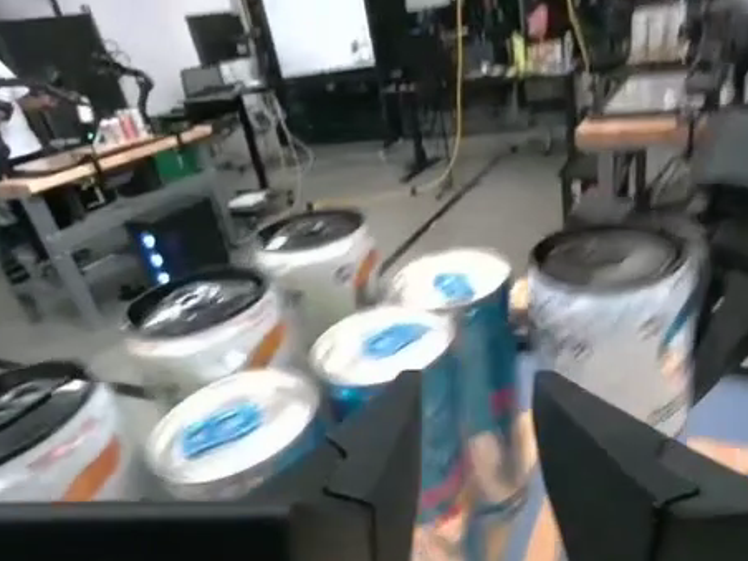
Say how far the tool tip is from the blue-and-silver Red Bull can at (386, 340).
=> 95 mm.
